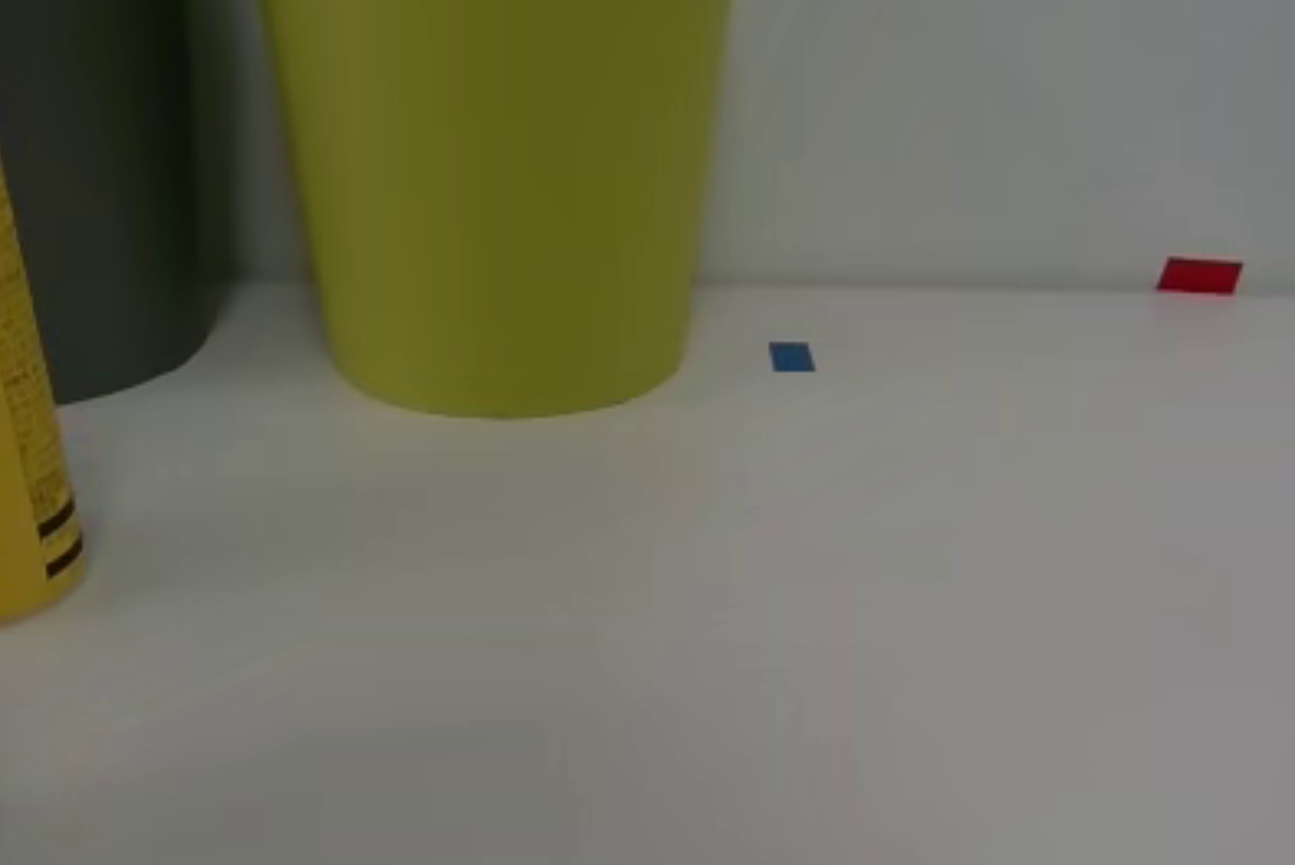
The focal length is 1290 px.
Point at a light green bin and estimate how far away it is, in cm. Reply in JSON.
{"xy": [497, 70], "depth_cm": 44.6}
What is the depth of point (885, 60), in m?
0.628
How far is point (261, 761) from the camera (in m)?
0.333
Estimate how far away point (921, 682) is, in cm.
37.7
